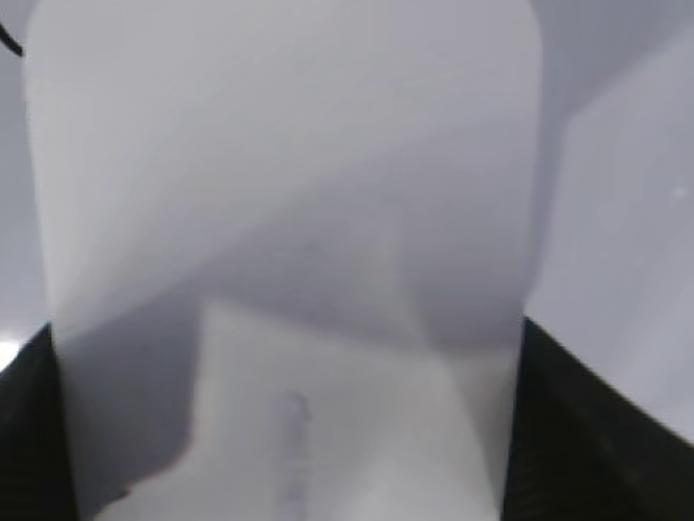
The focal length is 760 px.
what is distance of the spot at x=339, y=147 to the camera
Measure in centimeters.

The spot at x=339, y=147 sits about 9.0 cm away.

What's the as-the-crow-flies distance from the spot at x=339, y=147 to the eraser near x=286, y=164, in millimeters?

~7 mm

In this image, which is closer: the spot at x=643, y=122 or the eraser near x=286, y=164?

The eraser near x=286, y=164 is closer.

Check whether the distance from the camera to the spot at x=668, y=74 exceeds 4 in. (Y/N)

Y

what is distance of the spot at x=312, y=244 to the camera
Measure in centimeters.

Somewhere near 9.4 cm.

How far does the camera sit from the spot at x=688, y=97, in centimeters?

Maybe 17.2 cm.

